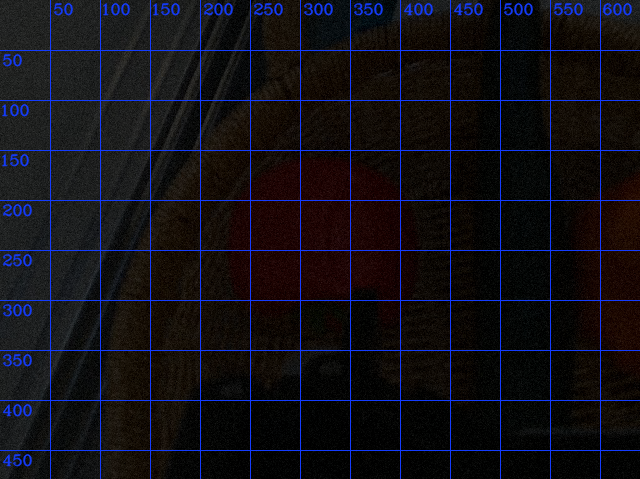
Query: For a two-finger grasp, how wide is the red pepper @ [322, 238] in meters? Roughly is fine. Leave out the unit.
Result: 0.07
